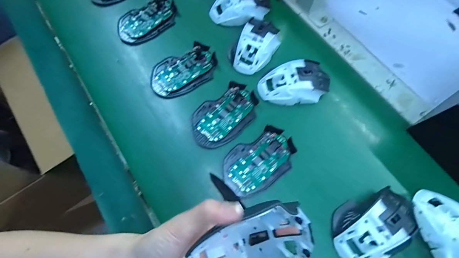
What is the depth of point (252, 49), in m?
0.38
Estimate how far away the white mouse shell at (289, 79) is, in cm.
37.0
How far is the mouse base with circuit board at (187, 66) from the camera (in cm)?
38.1
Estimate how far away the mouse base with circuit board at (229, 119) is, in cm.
35.4
